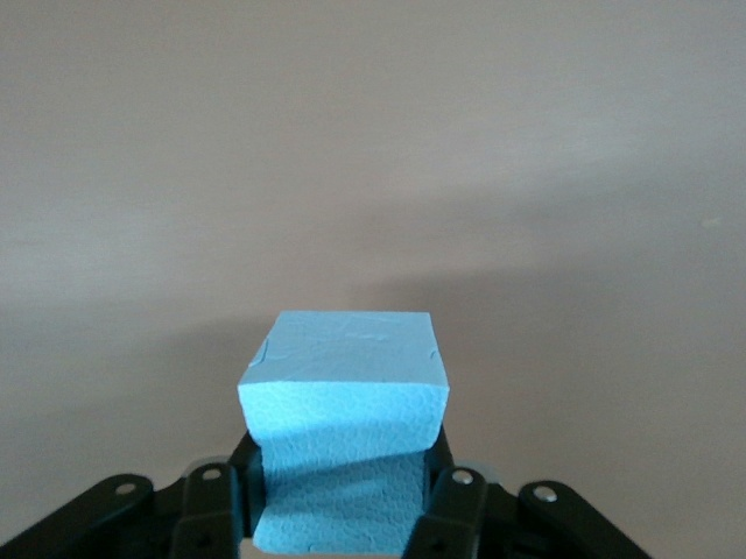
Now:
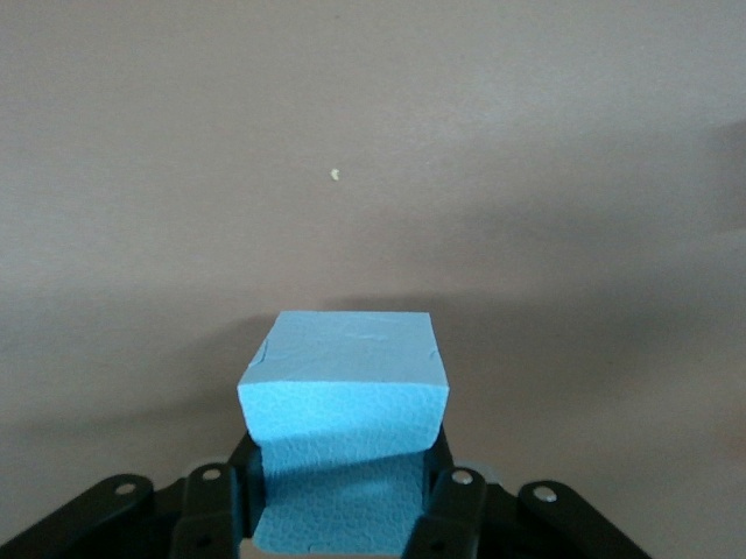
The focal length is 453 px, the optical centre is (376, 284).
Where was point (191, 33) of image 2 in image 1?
[629, 144]
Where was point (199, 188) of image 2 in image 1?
[630, 241]
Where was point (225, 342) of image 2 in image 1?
[639, 341]
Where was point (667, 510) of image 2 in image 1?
out of view
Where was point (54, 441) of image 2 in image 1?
[542, 407]
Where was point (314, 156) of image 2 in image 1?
[695, 217]
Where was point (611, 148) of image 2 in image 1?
out of view
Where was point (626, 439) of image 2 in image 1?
out of view
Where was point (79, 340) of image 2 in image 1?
[559, 342]
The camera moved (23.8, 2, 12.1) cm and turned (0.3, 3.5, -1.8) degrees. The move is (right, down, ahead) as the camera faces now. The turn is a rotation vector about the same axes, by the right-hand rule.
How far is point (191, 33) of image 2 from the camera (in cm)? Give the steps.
Same point in image 1: (629, 144)
Lens distortion: small
Without the rotation = (629, 144) rotated by (-0.3, -3.5, 1.8) degrees = (598, 158)
Shift in x = 598 - 191 = 407 px
Pixels from centre = 598 - 376 = 222 px
Depth = (focal length × move right - pixels from centre × move ahead) / shift = (453 × 23.8 - 222 × 12.1) / 407 = (10781.4 - 2686.2) / 407 = 8095.2 / 407 = 19.9 cm
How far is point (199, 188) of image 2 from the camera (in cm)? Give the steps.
Same point in image 1: (630, 241)
Lens distortion: small
Without the rotation = (630, 241) rotated by (-0.3, -3.5, 1.8) degrees = (596, 252)
Shift in x = 596 - 199 = 397 px
Pixels from centre = 596 - 376 = 220 px
Depth = (focal length × move right - pixels from centre × move ahead) / shift = (453 × 23.8 - 220 × 12.1) / 397 = (10781.4 - 2662) / 397 = 8119.4 / 397 = 20.5 cm
